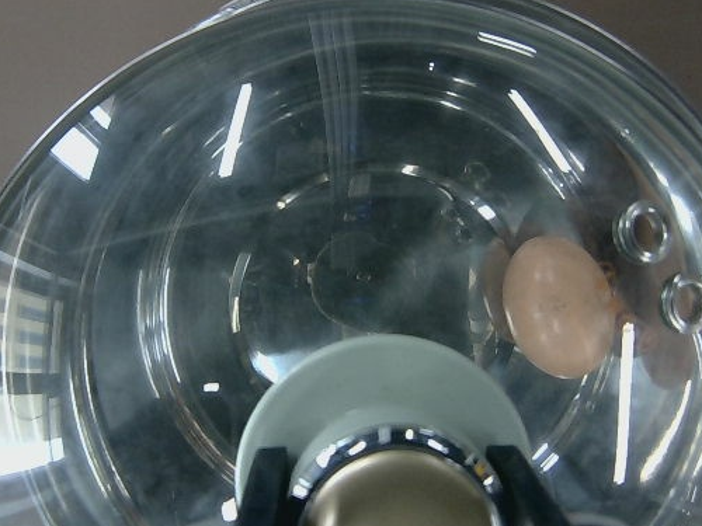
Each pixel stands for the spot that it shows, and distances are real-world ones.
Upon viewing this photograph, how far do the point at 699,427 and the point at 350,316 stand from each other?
5.53 inches

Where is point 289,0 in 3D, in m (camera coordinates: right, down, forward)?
(-0.018, -0.077, 0.187)

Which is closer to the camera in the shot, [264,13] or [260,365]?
[264,13]

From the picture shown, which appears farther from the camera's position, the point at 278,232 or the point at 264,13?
the point at 278,232

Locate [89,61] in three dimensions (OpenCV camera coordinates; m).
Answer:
(-0.128, -0.099, 0.313)

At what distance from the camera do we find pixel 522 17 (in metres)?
0.180

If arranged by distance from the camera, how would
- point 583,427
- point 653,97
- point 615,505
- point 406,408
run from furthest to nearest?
point 583,427, point 615,505, point 653,97, point 406,408

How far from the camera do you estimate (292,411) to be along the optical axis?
16.1 centimetres

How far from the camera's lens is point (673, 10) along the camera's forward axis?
1.015 feet

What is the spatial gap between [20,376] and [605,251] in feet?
0.691

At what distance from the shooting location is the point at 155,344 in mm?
261

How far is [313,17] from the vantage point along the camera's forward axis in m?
0.194

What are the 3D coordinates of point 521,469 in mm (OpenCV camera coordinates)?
(37, 44, 142)

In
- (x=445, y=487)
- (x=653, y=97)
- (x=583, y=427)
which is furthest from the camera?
(x=583, y=427)

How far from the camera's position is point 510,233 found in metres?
0.276

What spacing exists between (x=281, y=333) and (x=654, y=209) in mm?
159

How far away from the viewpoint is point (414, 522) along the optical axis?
0.438 feet

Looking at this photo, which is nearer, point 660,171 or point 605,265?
point 660,171

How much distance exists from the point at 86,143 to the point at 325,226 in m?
0.118

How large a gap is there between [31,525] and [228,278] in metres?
0.118

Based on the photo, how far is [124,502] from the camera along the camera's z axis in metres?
0.219

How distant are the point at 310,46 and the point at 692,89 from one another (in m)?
0.210

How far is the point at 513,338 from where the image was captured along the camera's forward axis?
278mm
